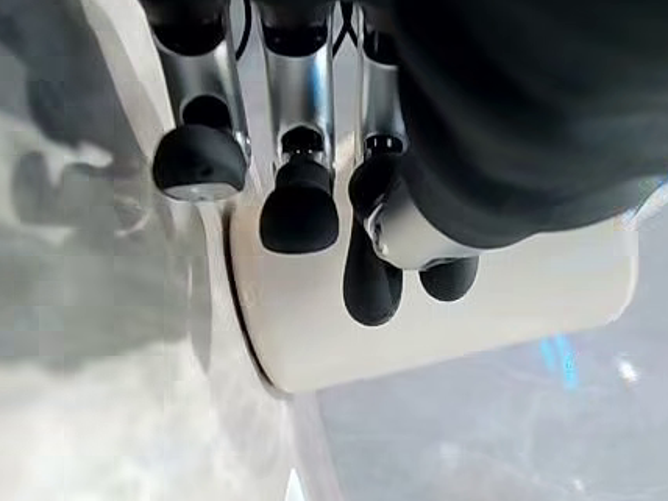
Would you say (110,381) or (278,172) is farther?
(278,172)

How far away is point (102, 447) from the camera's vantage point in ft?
0.275

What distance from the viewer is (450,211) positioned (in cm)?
8.0

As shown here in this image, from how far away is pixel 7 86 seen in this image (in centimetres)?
8.0

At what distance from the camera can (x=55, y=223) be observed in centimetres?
8.4

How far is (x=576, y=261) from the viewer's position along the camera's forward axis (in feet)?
0.584

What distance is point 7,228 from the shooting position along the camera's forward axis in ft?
0.238

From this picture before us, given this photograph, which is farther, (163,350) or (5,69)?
(163,350)

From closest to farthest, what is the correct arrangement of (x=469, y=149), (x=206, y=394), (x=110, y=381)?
(x=469, y=149) → (x=110, y=381) → (x=206, y=394)

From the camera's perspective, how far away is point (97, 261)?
9.5 centimetres

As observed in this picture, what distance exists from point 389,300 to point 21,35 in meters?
0.098

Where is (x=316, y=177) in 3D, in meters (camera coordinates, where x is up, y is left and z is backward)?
(0.021, 0.005, -0.142)

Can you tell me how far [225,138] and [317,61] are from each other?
34 mm

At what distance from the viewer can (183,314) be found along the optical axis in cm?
12.9

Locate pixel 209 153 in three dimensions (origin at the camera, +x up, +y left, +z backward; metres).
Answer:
(0.023, 0.030, -0.121)

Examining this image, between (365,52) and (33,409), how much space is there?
0.104 m

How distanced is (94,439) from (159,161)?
6.6 centimetres

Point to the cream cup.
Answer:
[520,302]
